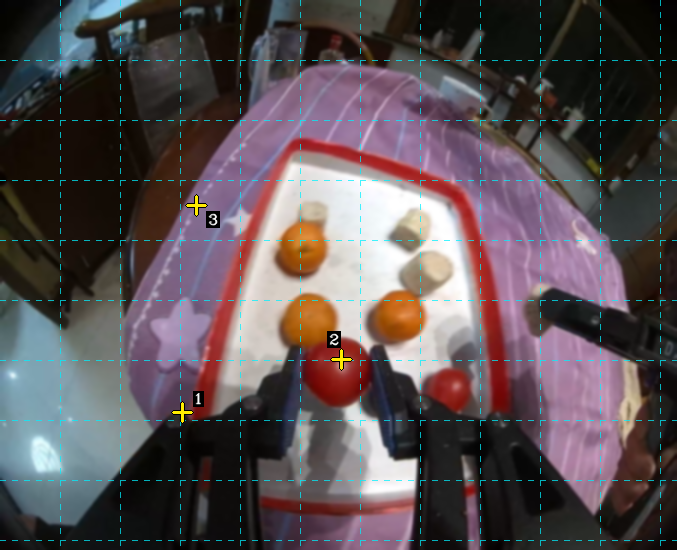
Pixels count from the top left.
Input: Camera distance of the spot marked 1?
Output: roughly 144 mm
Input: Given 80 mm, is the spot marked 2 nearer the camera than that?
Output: no
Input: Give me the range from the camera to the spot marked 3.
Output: roughly 211 mm
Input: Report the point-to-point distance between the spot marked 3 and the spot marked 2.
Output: roughly 200 mm
